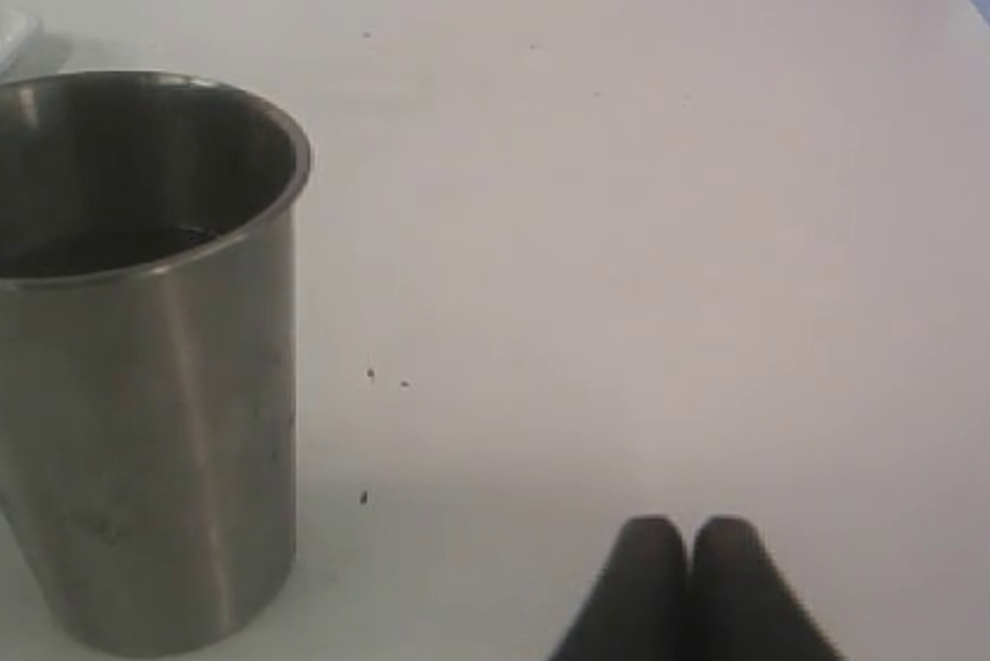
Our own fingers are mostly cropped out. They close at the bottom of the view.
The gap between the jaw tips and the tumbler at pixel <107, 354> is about 16.4 cm.
